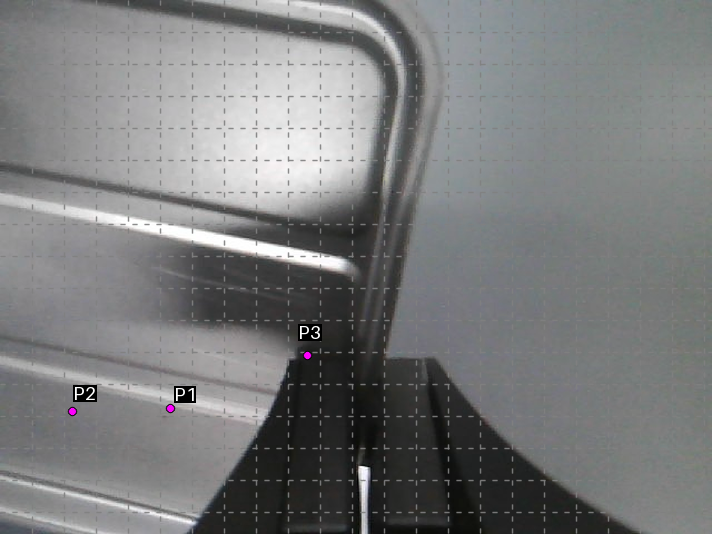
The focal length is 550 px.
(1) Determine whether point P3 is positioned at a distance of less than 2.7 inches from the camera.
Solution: No
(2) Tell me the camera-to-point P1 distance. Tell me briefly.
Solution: Somewhere near 5.6 inches.
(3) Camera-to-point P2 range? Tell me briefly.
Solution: Estimated at 5.7 inches.
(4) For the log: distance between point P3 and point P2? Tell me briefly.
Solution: Somewhere around 2.7 inches.
